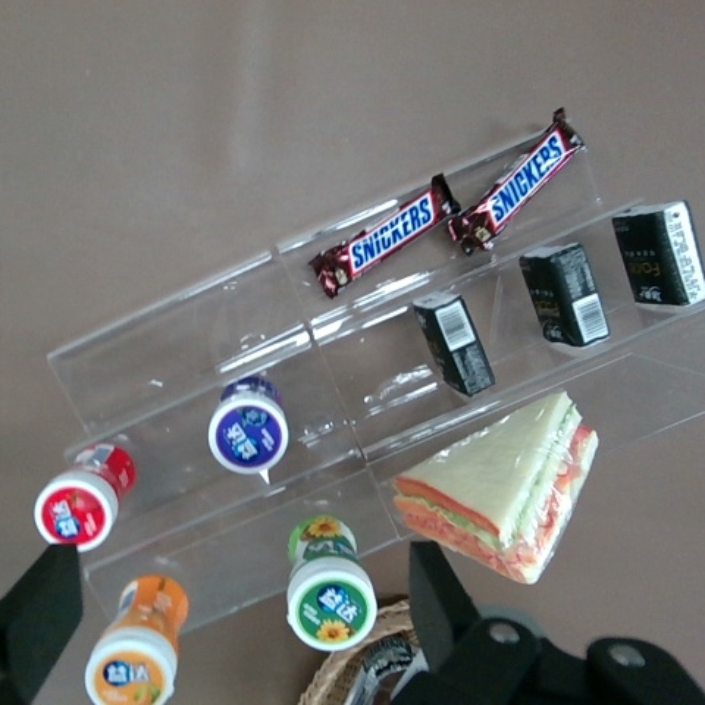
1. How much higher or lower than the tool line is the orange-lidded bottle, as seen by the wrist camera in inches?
Jog 6.4 inches down.
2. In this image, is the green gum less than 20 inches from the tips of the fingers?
Yes
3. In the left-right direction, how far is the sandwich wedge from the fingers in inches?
Probably 5.4 inches right.
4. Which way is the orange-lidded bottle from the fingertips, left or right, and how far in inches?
3.3 inches left or so.
